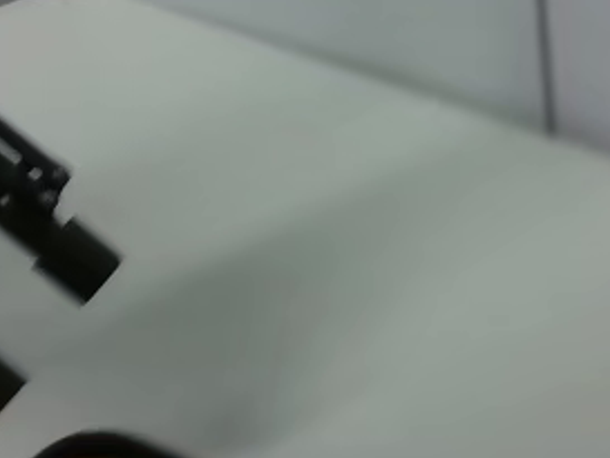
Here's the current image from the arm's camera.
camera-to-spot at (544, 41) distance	569 mm
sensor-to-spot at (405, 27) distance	629 mm
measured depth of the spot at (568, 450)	413 mm
